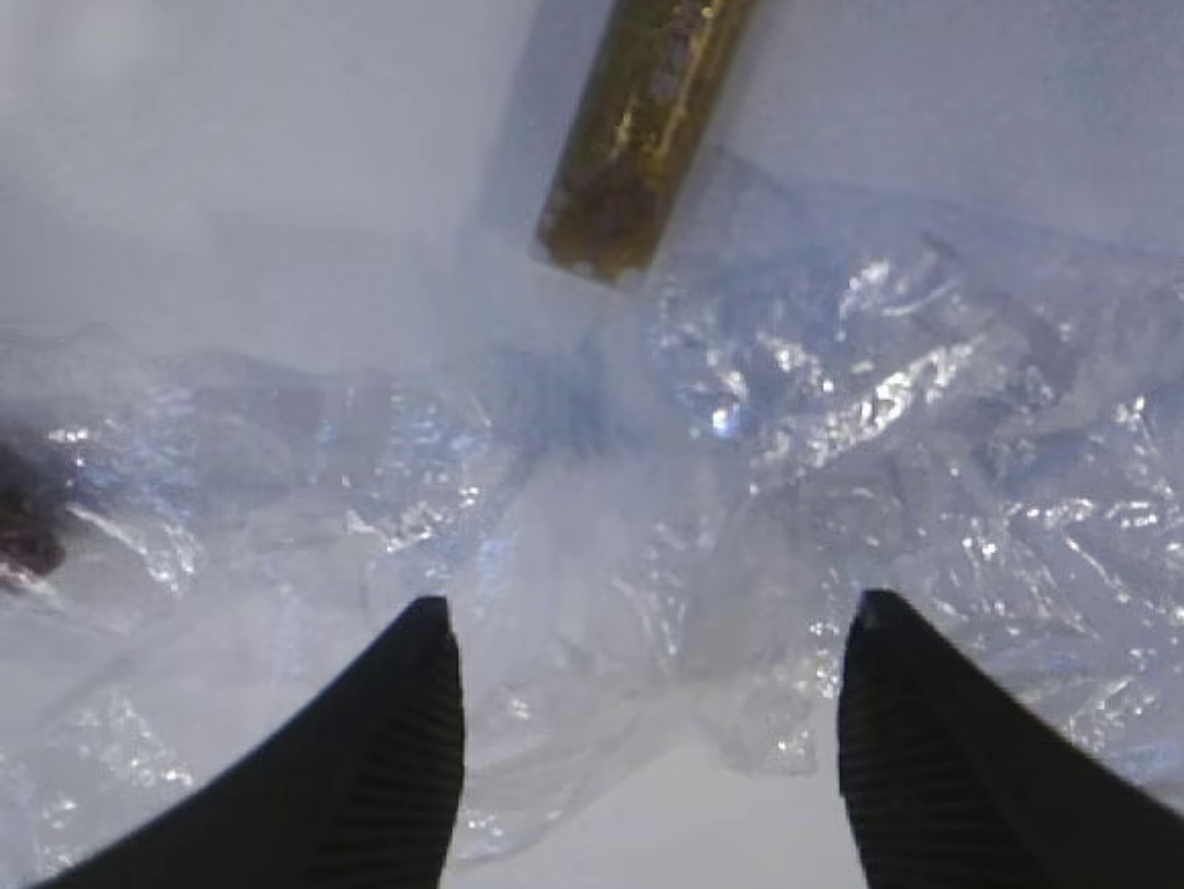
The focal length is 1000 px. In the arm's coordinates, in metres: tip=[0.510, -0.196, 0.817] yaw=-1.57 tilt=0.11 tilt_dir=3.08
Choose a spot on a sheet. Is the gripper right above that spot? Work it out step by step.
Sheet: at (816, 474)
Spot straight below the gripper: (645, 504)
Offset right in the picture ~ 0.024 m
Offset up in the picture ~ 0.004 m
Picture right, in the arm's axes = (cos(yaw), sin(yaw)) = (cos(-1.57), sin(-1.57)) = (0.001, -1.000)
Picture up, in the arm's axes = (-sin(yaw), cos(yaw)) = (1.000, 0.001)
Move = offset right * picture right + offset up * picture up = 0.024 * (0.001, -1.000) + 0.004 * (1.000, 0.001) = (0.004, -0.024) m
Target = tip + move = (0.510, -0.196) + (0.004, -0.024) = (0.514, -0.220) m
Length of the move = sqrt(0.004**2 + (-0.024)**2) = 0.024 m
Lined up (within 0.02 m)? 0.024 >= 0.02, so no
